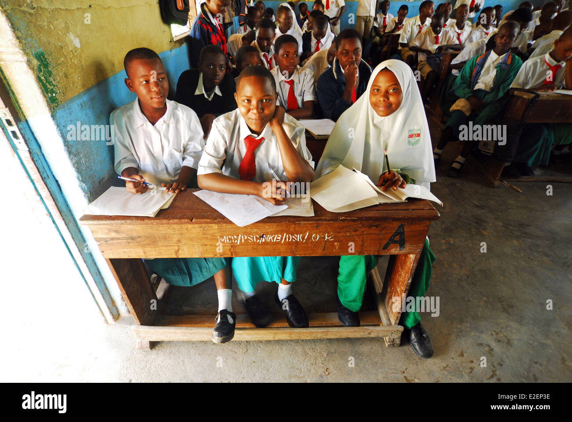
### Estimate depth: the schoolgirl wearing white hijab @ (365, 154).
(A) 5.58 meters (B) 1.42 meters (C) 11.04 meters (D) 2.82 meters
B

### Taking 0.95 meters as the threshold, is the black leather shoe @ (293, 311) beyond it from the camera?
(A) No (B) Yes
B

### The open notebook @ (359, 191) and the point at (556, 282): which is further from the camera?
(A) the point at (556, 282) (B) the open notebook @ (359, 191)
A

### Tell me the distance from the viewpoint to the wooden desk @ (263, 240).
(A) 0.38 meters (B) 0.22 meters (C) 0.64 meters (D) 1.10 meters
D

### In this picture, how far from the camera is the point at (199, 242)?
(A) 0.64 meters (B) 1.10 meters (C) 1.89 meters
B

### please estimate depth for the point at (389, 361)
(A) 0.88 meters (B) 0.58 meters (C) 1.35 meters (D) 0.38 meters
C

